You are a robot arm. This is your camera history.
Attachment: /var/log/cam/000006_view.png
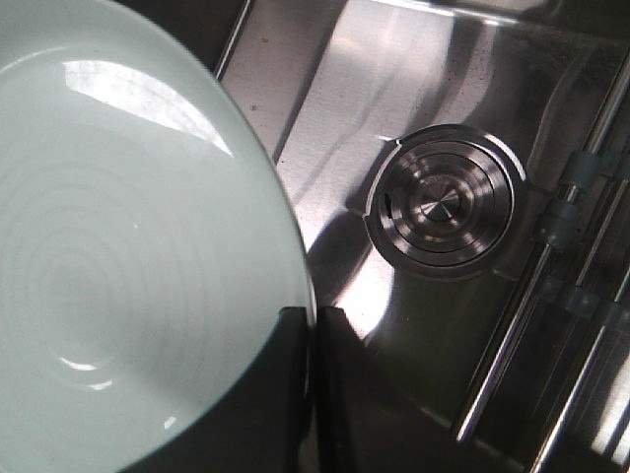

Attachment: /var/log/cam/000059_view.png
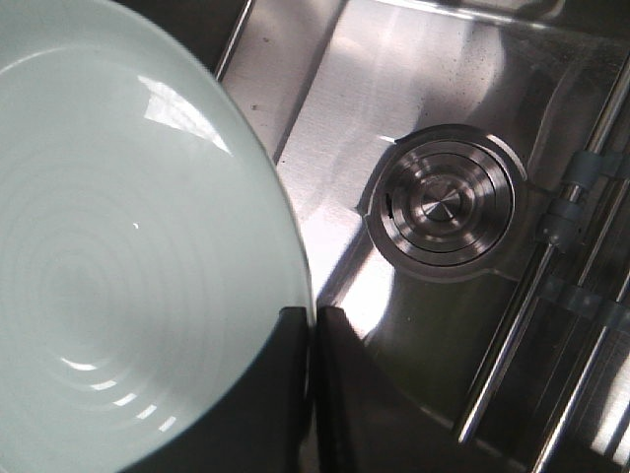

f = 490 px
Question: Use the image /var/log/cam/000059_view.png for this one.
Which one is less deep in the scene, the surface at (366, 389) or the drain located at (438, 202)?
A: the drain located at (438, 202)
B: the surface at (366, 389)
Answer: B

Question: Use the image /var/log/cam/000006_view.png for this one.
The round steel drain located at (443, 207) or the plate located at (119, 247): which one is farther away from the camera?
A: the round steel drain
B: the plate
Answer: A

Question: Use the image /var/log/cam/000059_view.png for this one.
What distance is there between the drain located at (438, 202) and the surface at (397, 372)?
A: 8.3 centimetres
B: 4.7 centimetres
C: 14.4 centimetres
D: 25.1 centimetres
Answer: C

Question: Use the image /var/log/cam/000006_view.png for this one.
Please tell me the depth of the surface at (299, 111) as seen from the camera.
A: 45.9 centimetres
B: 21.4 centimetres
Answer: A

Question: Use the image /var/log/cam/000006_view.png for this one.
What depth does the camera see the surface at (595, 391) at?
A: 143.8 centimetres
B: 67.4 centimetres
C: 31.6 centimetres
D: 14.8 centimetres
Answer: C

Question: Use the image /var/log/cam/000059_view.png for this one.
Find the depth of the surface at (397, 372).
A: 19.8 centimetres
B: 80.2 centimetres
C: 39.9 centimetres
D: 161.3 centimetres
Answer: C

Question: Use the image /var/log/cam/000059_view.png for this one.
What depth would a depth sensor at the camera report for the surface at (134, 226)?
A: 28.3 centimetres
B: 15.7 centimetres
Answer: B

